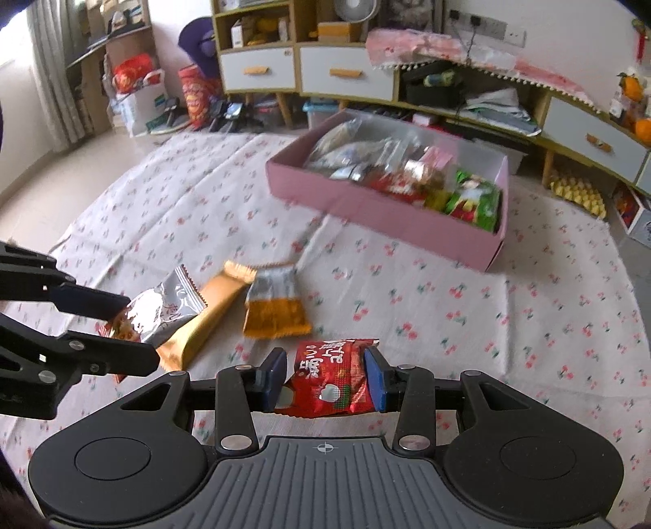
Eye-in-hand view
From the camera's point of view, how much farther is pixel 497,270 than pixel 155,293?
~110 mm
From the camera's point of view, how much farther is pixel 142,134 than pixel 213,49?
~451 mm
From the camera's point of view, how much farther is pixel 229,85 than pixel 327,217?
~788 mm
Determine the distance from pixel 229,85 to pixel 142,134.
~785 mm
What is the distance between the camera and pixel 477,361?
~207 mm
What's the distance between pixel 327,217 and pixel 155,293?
~202 mm
